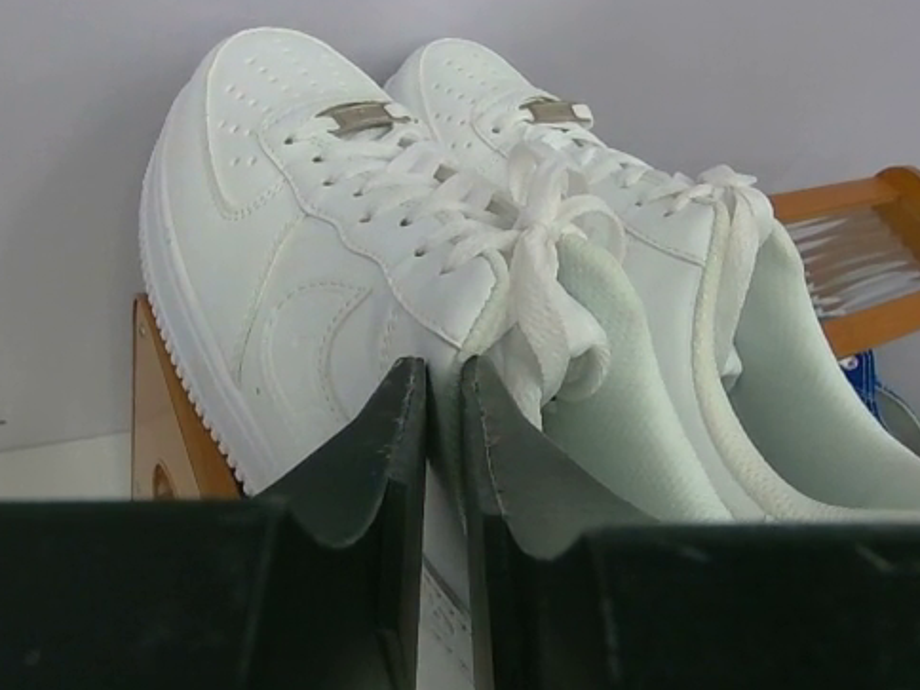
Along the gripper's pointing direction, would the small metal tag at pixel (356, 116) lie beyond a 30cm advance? No.
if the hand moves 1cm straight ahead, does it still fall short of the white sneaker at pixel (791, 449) Yes.
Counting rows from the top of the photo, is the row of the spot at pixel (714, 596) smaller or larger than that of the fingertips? Larger.
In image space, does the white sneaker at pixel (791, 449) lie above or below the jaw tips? Below.
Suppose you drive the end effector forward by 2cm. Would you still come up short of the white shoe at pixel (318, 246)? Yes.
